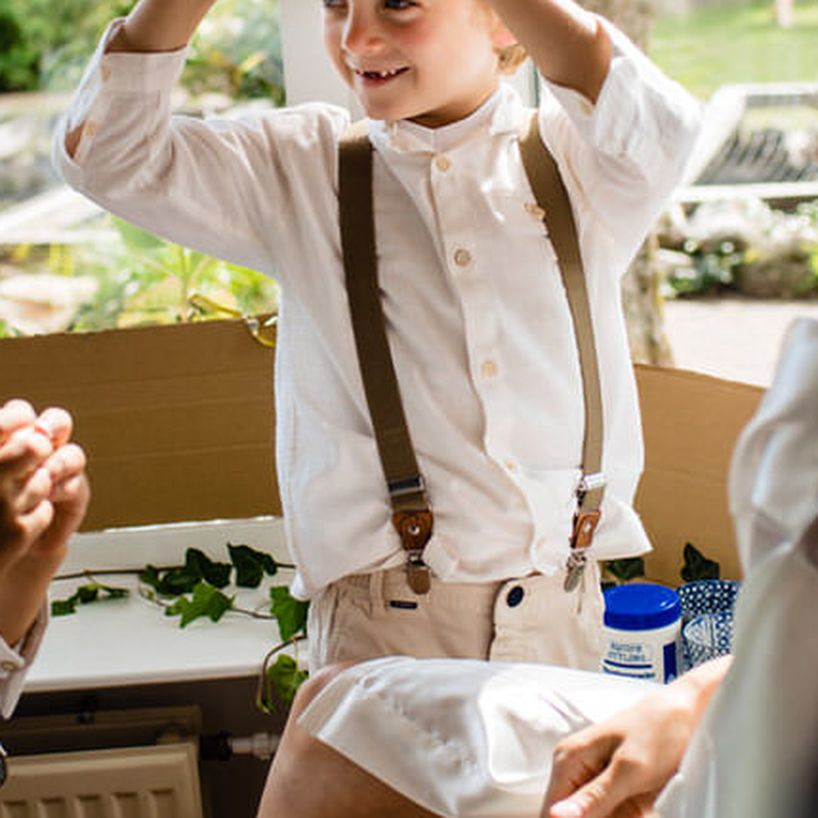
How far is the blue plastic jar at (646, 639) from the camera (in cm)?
163.4
